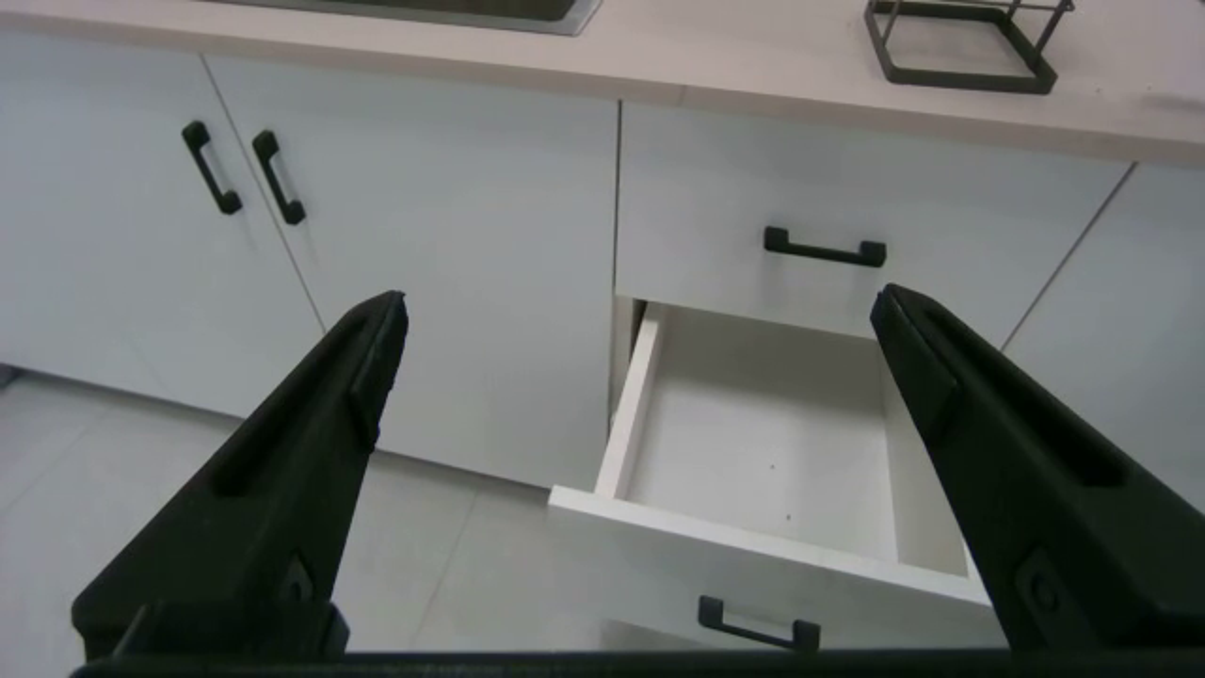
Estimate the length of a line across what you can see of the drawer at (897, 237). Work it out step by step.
Actual size ≈ 36.7 cm
Edges: (619, 203), (1061, 258)
Size in pixels = √((1061 − 619)² + (258 − 203)²) = 445 px
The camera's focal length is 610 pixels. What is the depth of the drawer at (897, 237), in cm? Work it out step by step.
Depth = focal length × actual size ÷ size in pixels = 610 × 36.7 ÷ 445 = 50.3 cm
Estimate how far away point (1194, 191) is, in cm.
43.2
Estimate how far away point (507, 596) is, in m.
0.928
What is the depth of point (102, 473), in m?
1.072
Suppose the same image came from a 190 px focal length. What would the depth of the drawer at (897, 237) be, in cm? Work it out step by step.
Depth = focal length × actual size ÷ size in pixels = 190 × 36.7 ÷ 445 = 15.7 cm
